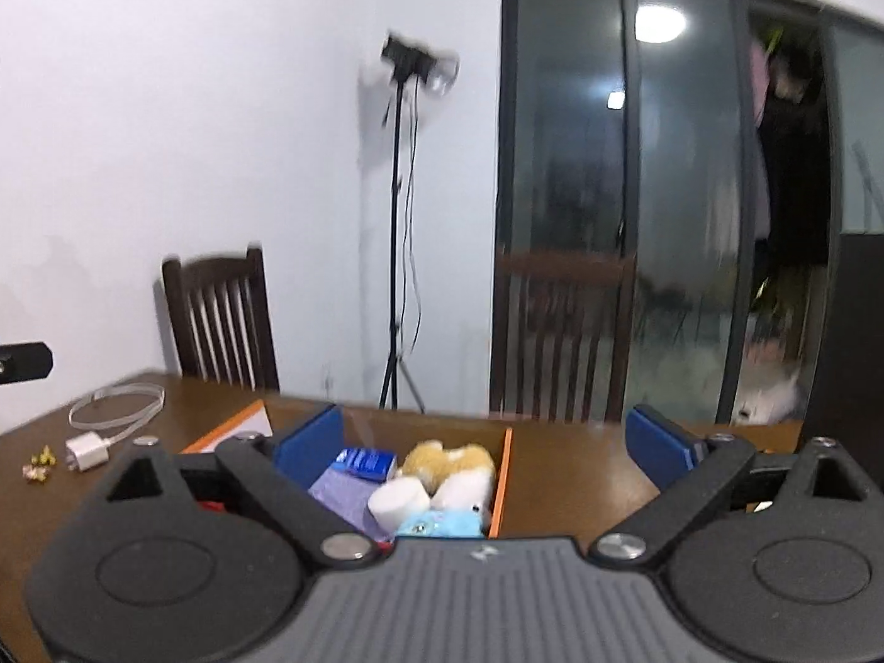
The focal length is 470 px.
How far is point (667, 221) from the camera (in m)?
1.980
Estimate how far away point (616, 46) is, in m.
1.876
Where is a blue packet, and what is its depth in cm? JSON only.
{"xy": [364, 462], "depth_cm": 50.3}
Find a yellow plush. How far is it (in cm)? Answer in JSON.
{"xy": [427, 462], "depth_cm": 47.7}
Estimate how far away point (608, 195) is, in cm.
200.8
